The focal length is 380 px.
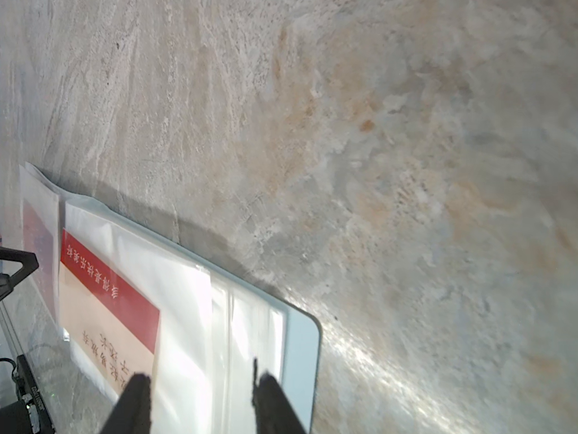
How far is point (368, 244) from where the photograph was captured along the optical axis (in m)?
0.162

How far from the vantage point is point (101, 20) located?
27.0cm

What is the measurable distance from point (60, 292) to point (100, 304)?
0.285ft

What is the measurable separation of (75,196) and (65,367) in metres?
0.230

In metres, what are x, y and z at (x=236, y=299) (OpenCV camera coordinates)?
(-0.030, 0.041, 0.208)

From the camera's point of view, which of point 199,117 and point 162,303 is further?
point 162,303

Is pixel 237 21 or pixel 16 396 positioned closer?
pixel 237 21

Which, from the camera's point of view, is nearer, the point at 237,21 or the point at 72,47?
the point at 237,21

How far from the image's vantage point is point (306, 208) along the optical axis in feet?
0.579

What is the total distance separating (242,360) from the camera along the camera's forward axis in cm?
21.3

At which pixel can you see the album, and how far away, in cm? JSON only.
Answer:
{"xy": [298, 350], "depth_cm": 19.1}

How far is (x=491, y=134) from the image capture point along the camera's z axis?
0.130m

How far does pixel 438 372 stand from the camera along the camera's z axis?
154 millimetres

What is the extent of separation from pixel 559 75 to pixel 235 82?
5.03 inches

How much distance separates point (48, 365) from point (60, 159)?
28.3 cm

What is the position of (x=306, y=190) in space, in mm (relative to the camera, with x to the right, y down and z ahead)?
(6, -12, 175)

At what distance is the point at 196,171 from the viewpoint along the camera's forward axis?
0.222 metres

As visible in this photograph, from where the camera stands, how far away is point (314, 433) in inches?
7.64
